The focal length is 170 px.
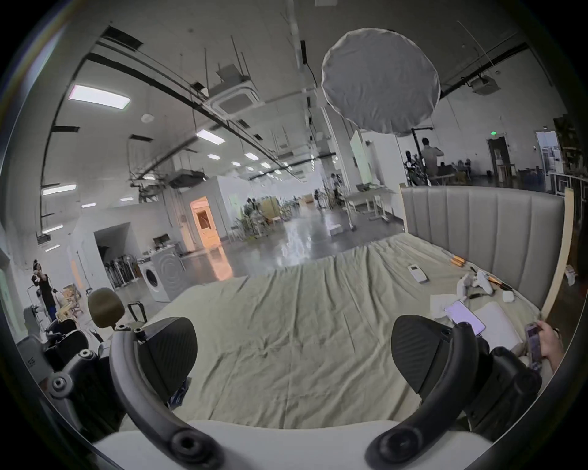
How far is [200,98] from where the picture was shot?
286.8cm

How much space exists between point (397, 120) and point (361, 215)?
3.804 m

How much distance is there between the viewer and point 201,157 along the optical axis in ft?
23.536

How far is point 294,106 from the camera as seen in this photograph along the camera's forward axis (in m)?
6.232

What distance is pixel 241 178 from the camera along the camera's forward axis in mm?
7889

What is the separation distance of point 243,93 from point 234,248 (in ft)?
14.429

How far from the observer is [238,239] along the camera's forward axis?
6.998m

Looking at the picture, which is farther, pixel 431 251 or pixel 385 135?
pixel 385 135

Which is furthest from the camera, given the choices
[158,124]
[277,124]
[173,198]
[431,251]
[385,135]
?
[277,124]

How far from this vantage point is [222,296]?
3.464 ft

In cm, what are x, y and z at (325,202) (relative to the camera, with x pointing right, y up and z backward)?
(134.4, 141.1, -740.2)

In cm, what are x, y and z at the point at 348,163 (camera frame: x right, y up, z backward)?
(191.6, 252.4, -563.0)

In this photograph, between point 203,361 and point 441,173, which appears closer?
point 203,361

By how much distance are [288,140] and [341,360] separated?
8845 millimetres

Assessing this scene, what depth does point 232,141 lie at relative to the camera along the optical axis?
6.987 metres

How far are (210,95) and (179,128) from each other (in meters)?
4.151

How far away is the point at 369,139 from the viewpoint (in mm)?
3481

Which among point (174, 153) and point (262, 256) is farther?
point (174, 153)

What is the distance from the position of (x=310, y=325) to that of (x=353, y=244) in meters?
2.316

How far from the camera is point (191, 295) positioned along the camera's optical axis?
47.72 inches

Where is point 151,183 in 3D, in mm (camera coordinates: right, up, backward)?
(-6225, 2261, -5643)

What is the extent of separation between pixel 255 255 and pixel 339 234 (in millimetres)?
1955

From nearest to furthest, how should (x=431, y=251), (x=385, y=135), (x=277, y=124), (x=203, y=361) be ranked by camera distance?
(x=203, y=361)
(x=431, y=251)
(x=385, y=135)
(x=277, y=124)
